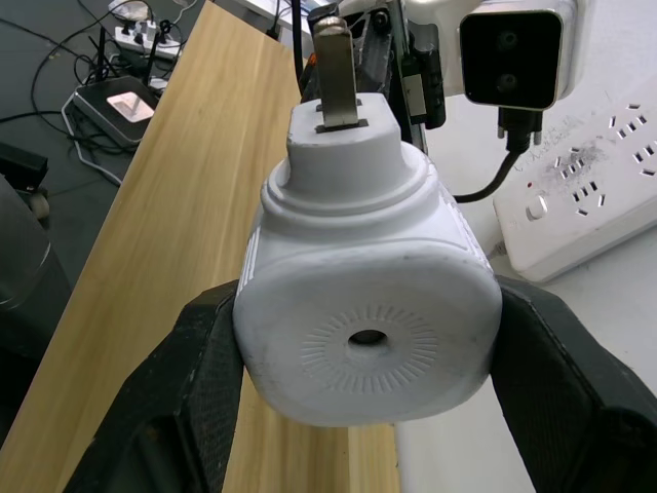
Measure how far the heater seen at 370,307 and the surface at 552,172 are from each other.
(A) 11 inches (B) 5 inches (C) 23 inches (D) 47 inches
Answer: A
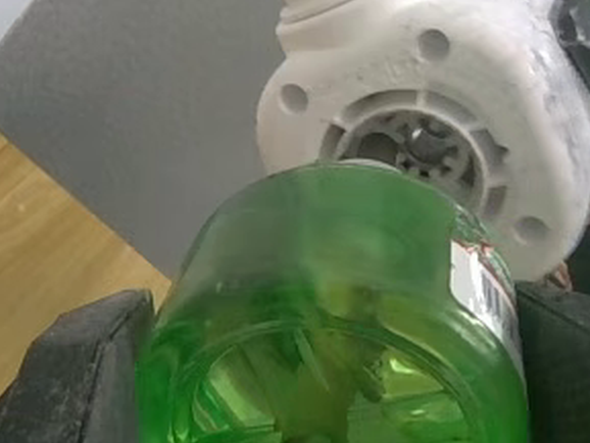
Measure how far the surface at 546,362 and the surface at 348,341 are from each other. A rough figure will do.
Answer: 1 inch.
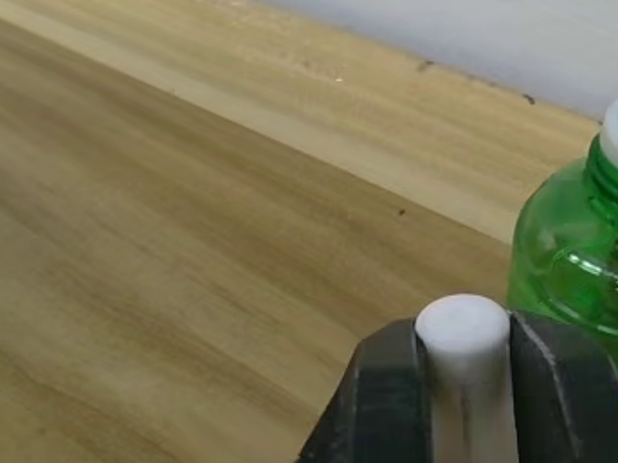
Measure how far the surface at 400,393 and the cap seen at 467,429 are from each other. A rough figure will do.
Answer: 1 inch.
